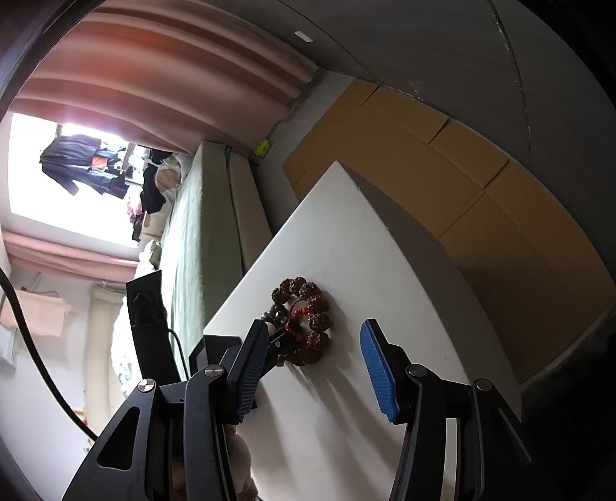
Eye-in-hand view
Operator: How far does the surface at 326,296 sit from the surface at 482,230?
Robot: About 48.1 cm.
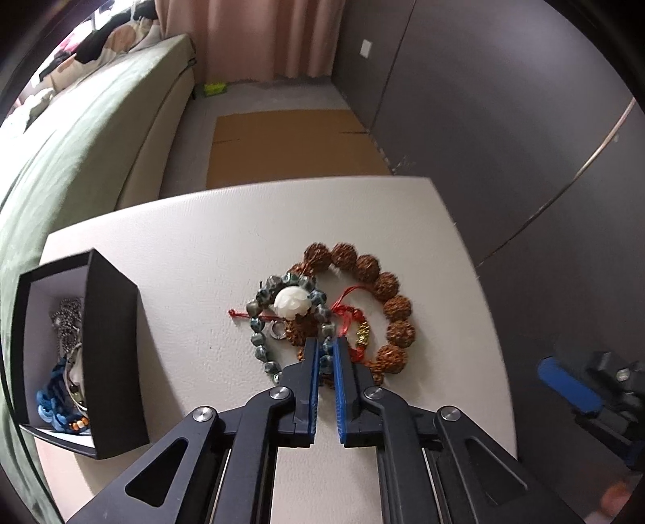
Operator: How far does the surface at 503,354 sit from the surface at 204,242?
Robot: About 64.3 cm.
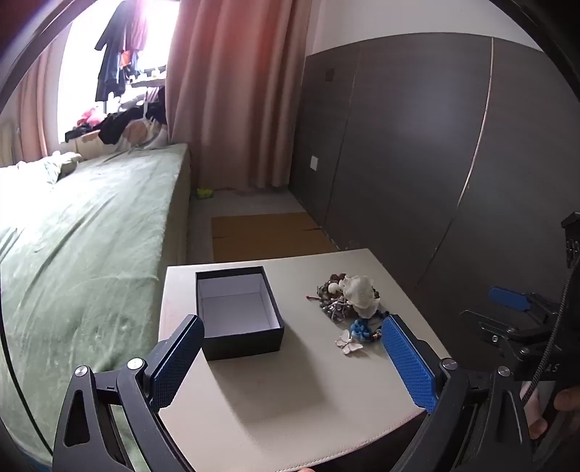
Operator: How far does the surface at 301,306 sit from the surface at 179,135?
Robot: About 150.1 cm.
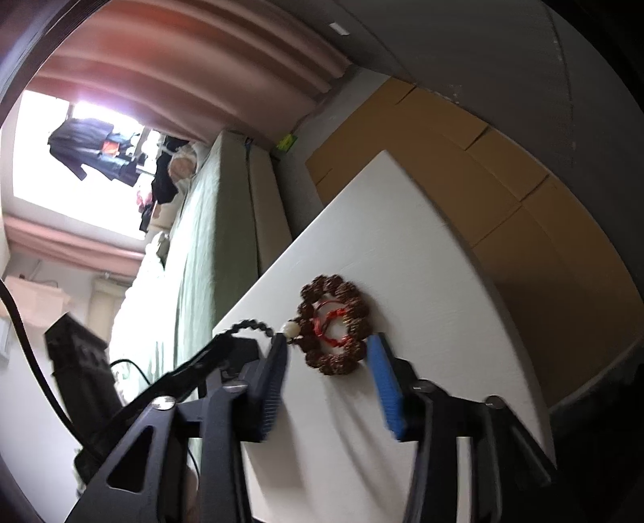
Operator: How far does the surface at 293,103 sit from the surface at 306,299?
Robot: About 141.1 cm.
